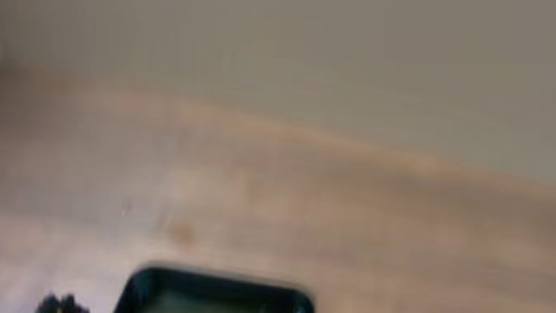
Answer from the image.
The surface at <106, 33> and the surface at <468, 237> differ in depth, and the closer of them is the surface at <468, 237>.
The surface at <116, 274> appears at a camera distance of 0.59 m.
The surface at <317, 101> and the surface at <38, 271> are 0.41 m apart.
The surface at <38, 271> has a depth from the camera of 0.59 m.
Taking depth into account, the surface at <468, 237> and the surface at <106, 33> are 0.58 m apart.
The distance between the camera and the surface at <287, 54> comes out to 0.74 m.
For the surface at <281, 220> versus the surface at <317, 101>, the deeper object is the surface at <317, 101>.
